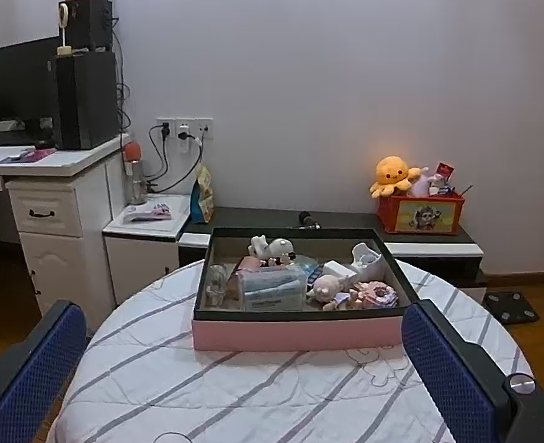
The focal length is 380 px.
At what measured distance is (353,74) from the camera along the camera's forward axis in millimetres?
1478

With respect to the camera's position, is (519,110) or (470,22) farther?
(519,110)

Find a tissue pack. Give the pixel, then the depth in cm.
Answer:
(272, 290), 50.2 cm

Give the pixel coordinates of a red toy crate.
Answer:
(420,215)

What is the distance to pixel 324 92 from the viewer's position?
4.964 ft

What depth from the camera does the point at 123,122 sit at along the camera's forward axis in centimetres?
158.6

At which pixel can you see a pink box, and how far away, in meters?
(296, 335), 0.445 meters

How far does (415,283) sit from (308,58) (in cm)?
115.9

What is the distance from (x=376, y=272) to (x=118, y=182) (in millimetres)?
1230

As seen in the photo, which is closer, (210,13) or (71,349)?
(71,349)

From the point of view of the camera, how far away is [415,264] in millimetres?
1381

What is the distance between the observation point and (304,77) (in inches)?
58.81

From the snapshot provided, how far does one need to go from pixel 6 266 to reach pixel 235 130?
150.3 centimetres

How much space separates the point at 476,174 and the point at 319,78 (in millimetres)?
862

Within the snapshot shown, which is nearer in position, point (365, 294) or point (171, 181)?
point (365, 294)

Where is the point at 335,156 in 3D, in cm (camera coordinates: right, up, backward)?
(27.3, 27.6, -161.3)

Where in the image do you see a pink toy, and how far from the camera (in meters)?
(327,287), 0.524 meters

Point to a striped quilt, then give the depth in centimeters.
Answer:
(250, 436), 33.1 centimeters

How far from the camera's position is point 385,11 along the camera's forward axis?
4.486 feet

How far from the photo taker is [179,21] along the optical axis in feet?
4.631

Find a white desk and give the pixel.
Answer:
[2, 163]

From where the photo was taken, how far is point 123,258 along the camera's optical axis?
1.409 meters

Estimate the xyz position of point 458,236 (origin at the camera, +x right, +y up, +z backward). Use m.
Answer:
(0.786, -0.074, -1.481)
